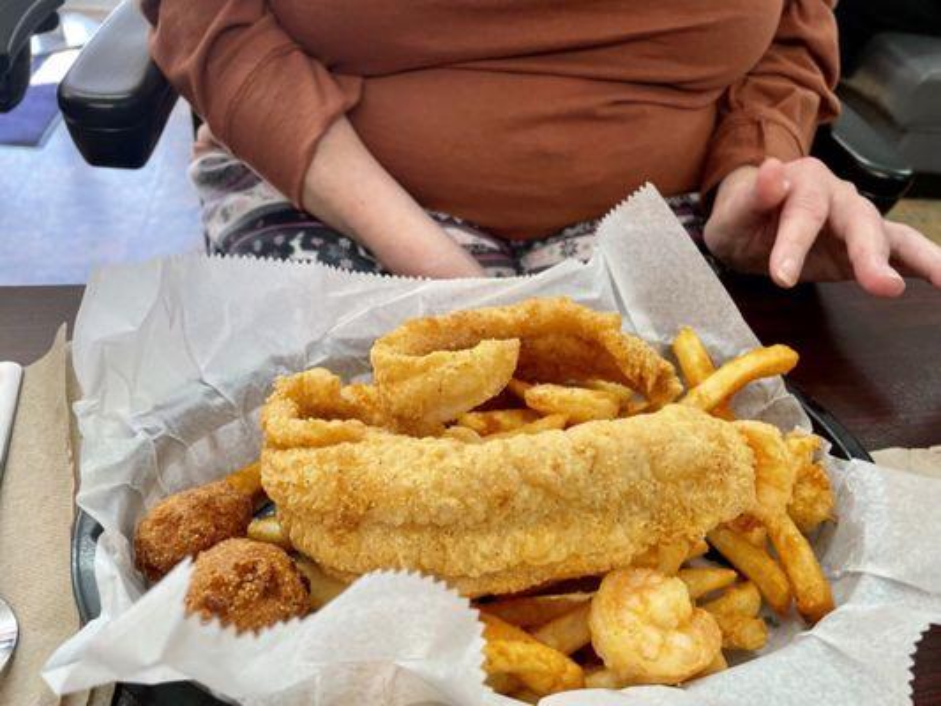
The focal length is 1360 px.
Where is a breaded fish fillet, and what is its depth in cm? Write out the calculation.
Pixel: (512, 498)
Opposite edges: (279, 516), (752, 480)
Span in pixels = sqrt((752 - 279)^2 + (516 - 480)^2) = 474 px
Real span ≈ 16.4 cm
Distance from the camera = focal length * real span / span in pixels = 1360 * 16.4 / 474 = 47.1 cm
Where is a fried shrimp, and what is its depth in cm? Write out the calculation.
Pixel: (650, 627)
Opposite edges: (595, 595), (710, 662)
Span in pixels = sqrt((710 - 595)^2 + (662 - 595)^2) = 133 px
Real span ≈ 4.5 cm
Distance from the camera = focal length * real span / span in pixels = 1360 * 4.5 / 133 = 46.0 cm
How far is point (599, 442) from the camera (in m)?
0.472
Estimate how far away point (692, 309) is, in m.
0.611
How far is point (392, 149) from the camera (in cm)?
69.2
